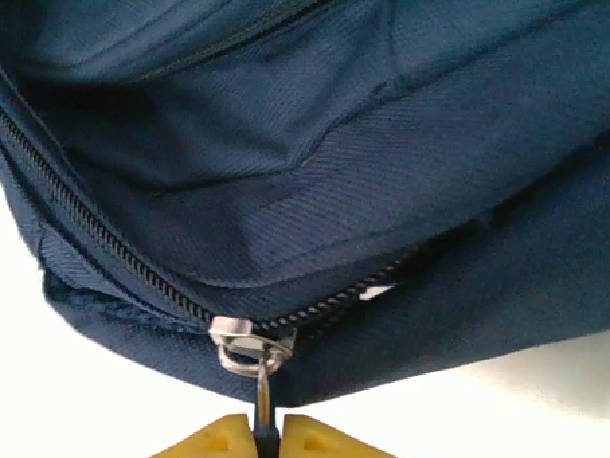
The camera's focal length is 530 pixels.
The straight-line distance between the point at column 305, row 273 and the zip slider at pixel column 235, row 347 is 0.021 m.
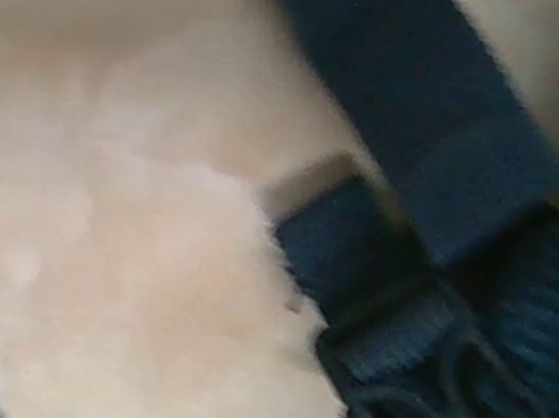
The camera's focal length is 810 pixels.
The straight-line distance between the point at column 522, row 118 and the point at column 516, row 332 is 0.035 m.
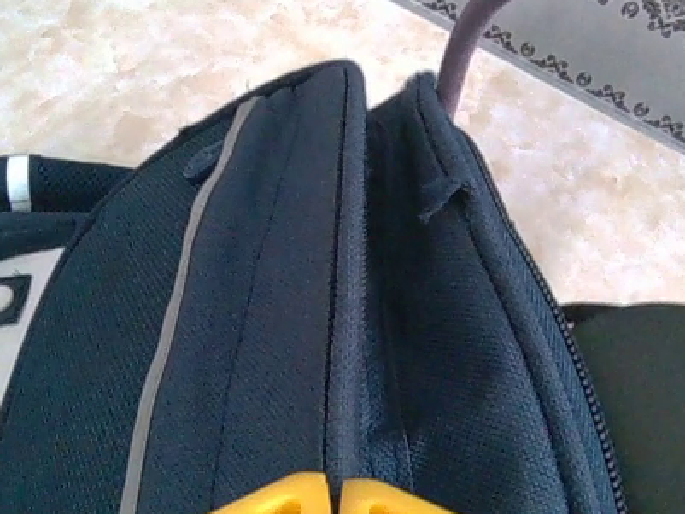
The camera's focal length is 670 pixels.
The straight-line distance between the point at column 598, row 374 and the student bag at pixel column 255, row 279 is 0.073 m.
